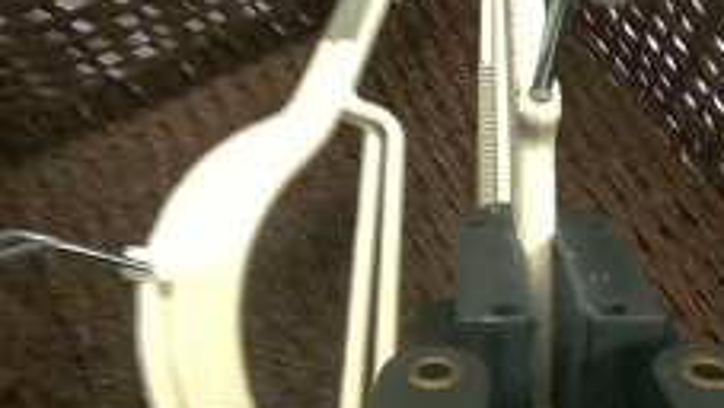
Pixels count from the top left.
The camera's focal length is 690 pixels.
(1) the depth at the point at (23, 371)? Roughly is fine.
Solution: about 22 cm
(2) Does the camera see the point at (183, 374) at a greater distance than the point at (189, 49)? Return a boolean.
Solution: false
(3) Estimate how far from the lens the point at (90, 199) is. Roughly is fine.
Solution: about 30 cm
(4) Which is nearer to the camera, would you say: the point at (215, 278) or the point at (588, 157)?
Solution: the point at (215, 278)
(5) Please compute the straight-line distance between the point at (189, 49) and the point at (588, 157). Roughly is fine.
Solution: about 18 cm
